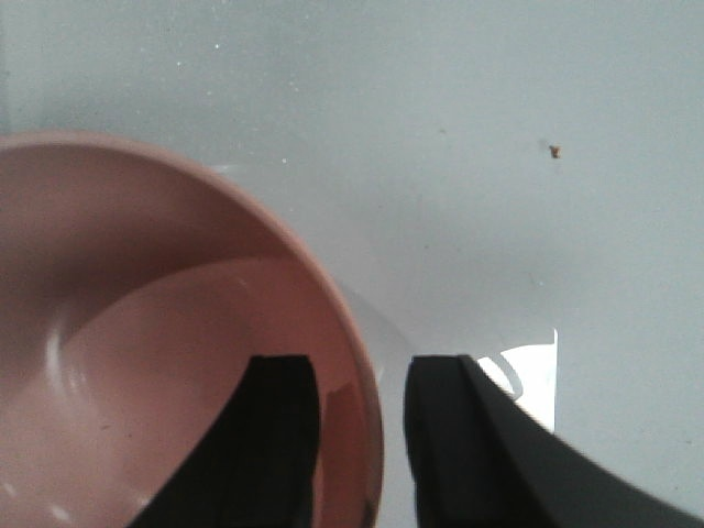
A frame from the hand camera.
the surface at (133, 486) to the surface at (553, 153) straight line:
164 mm
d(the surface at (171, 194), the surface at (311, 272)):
45 mm
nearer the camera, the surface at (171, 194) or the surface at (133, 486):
the surface at (171, 194)
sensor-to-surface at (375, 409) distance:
147 mm
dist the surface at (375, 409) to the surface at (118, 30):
138 mm
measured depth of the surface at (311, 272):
161 mm
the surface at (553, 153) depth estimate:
167 mm
